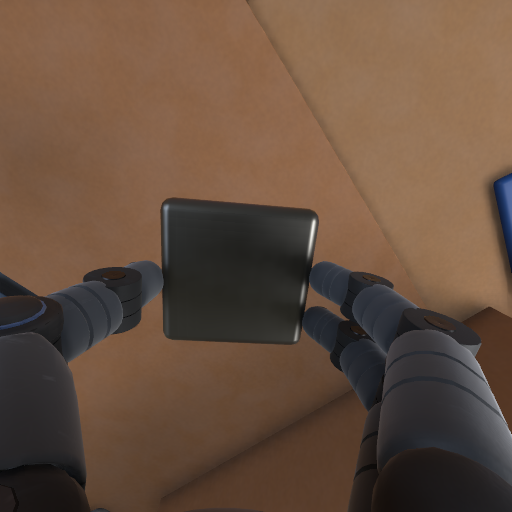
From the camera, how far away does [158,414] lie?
404 millimetres

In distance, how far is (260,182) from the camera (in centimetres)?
30.1

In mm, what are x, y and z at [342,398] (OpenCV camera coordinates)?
(139, 230, 399)

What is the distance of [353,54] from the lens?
0.271 metres

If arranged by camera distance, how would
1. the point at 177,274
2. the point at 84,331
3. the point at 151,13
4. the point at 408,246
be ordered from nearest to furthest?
the point at 84,331 → the point at 177,274 → the point at 151,13 → the point at 408,246

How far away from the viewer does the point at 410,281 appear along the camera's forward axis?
13.67 inches

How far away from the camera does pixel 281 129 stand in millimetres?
284

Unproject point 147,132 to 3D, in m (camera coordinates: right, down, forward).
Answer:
(-0.123, -0.140, 0.280)

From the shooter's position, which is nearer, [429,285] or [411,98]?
[411,98]

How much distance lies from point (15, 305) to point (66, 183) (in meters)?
0.283

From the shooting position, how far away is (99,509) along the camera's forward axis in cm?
46.4

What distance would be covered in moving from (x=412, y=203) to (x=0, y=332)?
38.4cm

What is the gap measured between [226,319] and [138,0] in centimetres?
32.2

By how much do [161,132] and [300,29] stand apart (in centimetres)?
18.5

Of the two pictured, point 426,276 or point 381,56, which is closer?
point 381,56

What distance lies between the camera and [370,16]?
0.858 feet

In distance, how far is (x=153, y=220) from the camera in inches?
12.21

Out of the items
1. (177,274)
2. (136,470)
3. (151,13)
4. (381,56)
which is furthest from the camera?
(136,470)

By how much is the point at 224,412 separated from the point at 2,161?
454mm

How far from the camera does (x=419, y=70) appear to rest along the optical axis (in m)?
0.278

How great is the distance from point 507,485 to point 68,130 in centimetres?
38.7

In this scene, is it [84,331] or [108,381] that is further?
[108,381]

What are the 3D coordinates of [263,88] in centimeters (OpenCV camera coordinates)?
(0.8, -18.3, 27.1)
